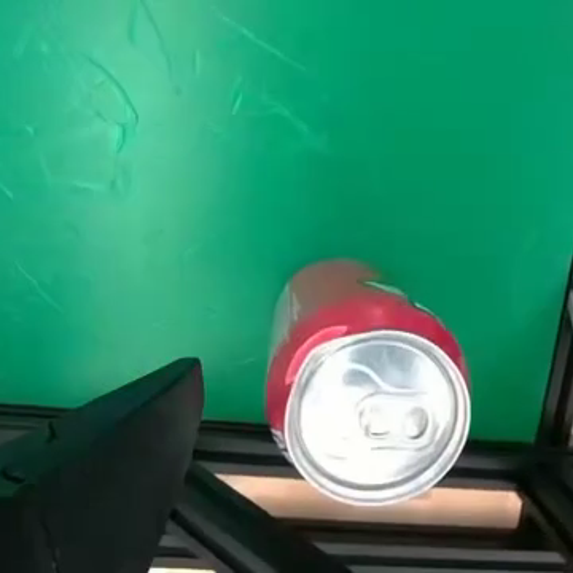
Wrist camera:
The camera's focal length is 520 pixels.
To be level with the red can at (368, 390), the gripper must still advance 0.8in.
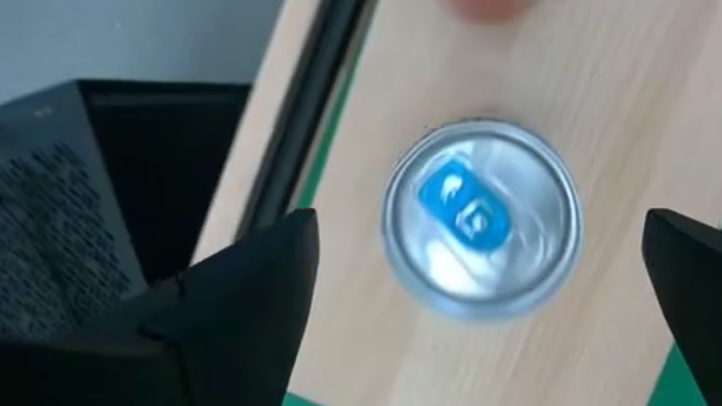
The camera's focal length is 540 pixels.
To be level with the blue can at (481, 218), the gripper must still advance 1.4in.
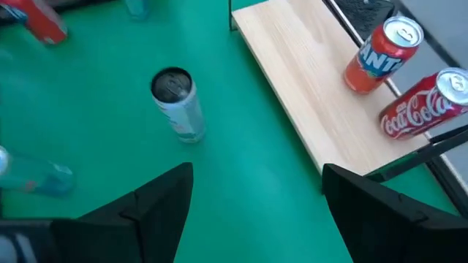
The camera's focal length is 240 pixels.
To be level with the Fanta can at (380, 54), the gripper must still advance 10.1in.
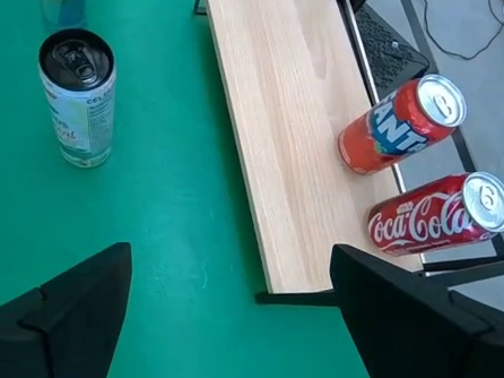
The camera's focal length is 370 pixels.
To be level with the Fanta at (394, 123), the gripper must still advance 10.1in.
